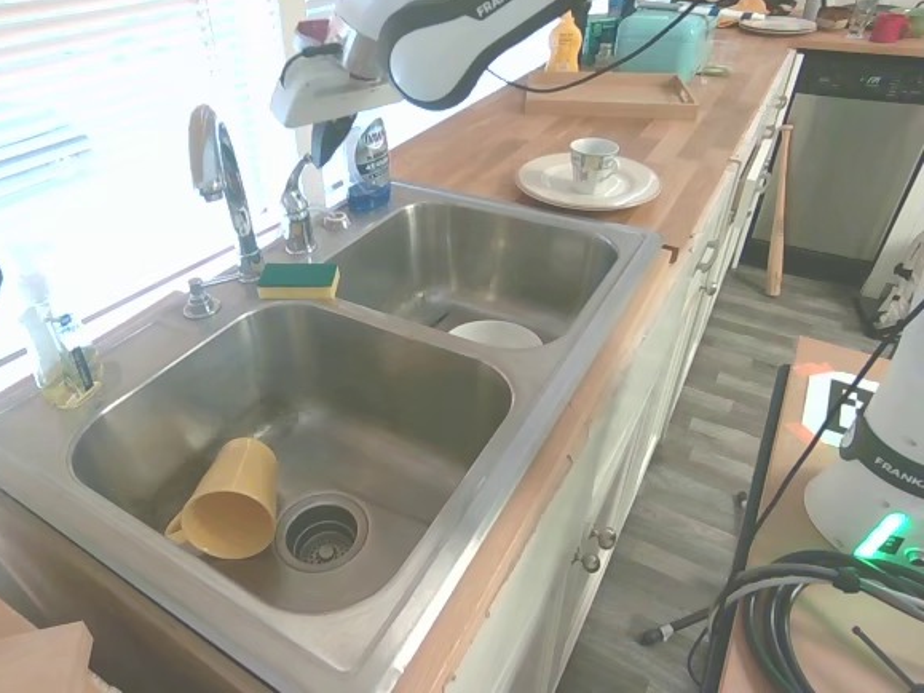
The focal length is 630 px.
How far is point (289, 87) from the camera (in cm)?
67.4
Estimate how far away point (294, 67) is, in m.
0.661
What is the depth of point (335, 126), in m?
0.784
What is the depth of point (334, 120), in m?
0.771
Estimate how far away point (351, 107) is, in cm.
75.9
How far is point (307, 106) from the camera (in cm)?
70.2
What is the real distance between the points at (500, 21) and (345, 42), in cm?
20.5
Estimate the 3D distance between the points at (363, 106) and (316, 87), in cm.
9.3
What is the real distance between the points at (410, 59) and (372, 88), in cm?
20.5
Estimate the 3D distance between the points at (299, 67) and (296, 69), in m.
0.004
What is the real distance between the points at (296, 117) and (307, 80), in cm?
5.0
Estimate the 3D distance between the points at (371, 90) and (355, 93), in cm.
2.5
